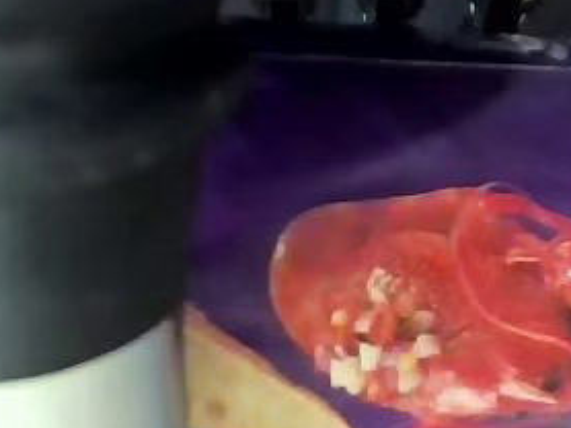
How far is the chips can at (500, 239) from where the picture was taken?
about 3.5 in

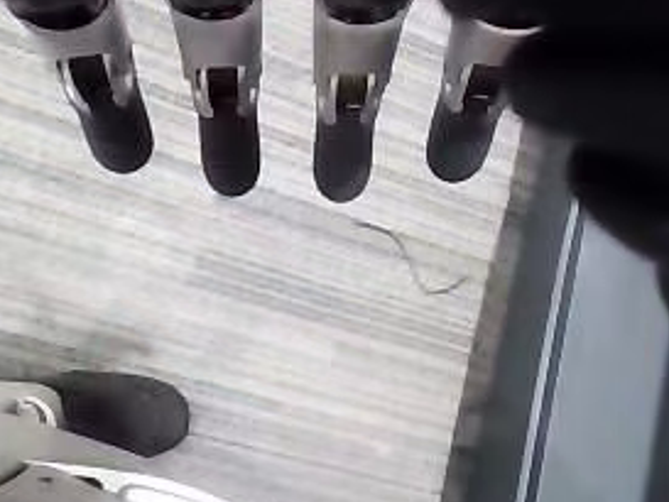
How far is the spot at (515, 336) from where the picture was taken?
about 23.2 in

